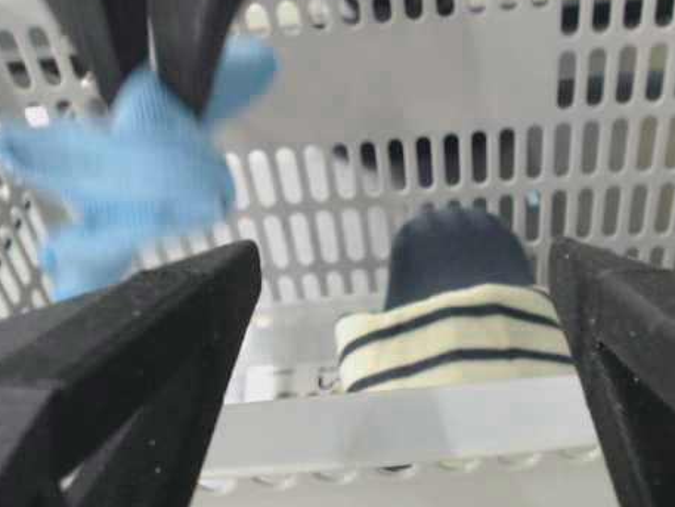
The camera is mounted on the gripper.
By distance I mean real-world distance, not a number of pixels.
Between pixel <420, 136> and pixel <395, 101>, the distance is 4.4 centimeters.
In camera coordinates, pixel <420, 136> has a depth of 53.0 centimeters.
Pixel <294, 293> is at a depth of 54.7 centimeters.
